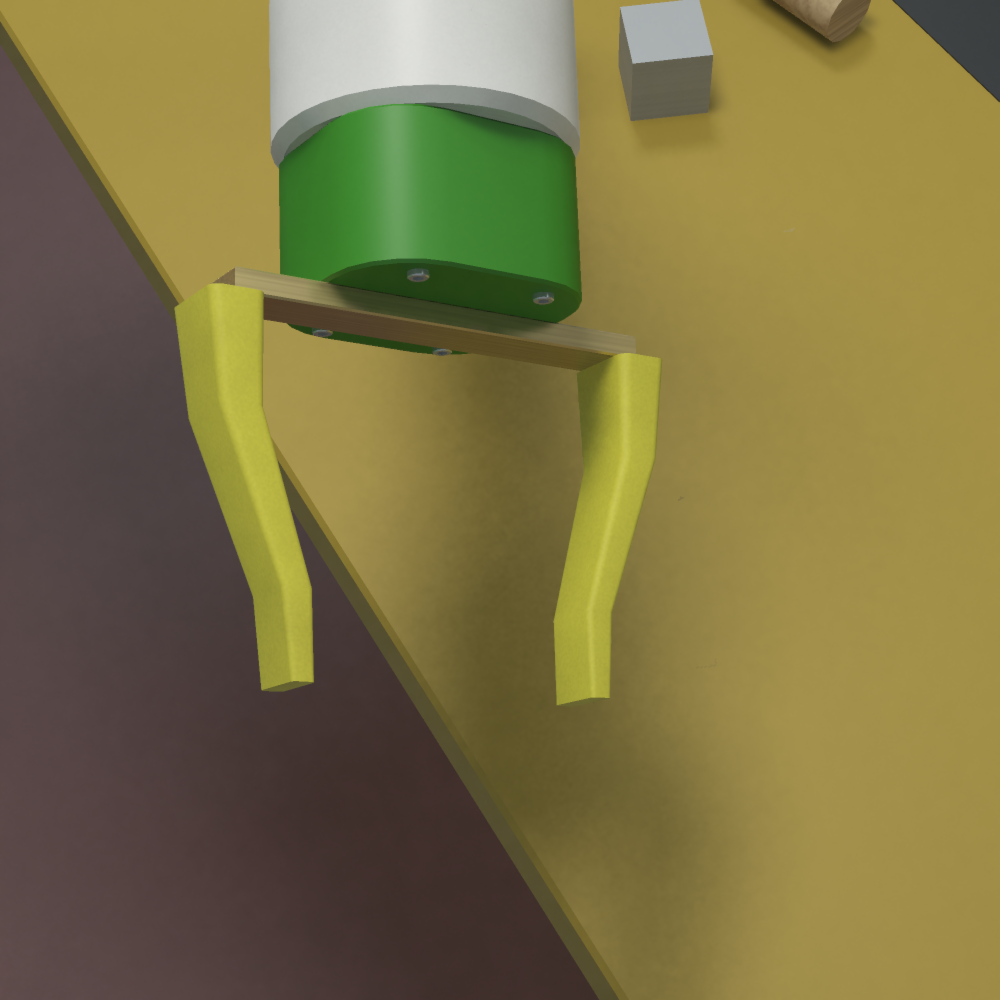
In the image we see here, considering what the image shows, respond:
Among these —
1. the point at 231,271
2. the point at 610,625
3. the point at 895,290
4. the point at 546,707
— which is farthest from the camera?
the point at 895,290

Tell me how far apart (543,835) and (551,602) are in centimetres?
8.1

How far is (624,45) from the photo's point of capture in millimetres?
754

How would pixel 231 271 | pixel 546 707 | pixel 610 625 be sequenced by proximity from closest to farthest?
pixel 231 271
pixel 610 625
pixel 546 707

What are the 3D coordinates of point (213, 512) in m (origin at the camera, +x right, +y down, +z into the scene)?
(-0.238, 0.010, 1.668)

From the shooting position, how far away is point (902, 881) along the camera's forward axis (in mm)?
592

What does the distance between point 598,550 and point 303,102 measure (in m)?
0.126

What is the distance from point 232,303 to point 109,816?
1145mm

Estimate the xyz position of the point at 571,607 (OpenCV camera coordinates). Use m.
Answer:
(0.017, 0.026, 0.482)

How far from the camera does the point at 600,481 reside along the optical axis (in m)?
0.493

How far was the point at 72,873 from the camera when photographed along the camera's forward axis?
149.5cm

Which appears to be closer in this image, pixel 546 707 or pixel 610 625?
pixel 610 625

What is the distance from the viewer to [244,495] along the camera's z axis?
43.4 cm

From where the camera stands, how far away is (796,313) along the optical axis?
710 mm

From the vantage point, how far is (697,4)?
75.4 cm

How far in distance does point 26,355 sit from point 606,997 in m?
1.284

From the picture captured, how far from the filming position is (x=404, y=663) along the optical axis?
642mm

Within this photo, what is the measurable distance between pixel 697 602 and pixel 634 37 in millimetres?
227

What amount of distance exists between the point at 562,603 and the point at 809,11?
37.0 centimetres

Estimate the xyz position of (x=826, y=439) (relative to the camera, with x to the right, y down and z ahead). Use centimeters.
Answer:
(11.0, -2.0, 68.0)

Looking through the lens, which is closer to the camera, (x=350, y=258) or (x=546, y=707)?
(x=350, y=258)

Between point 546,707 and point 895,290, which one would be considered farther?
point 895,290

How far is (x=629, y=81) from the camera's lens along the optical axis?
75.2 cm
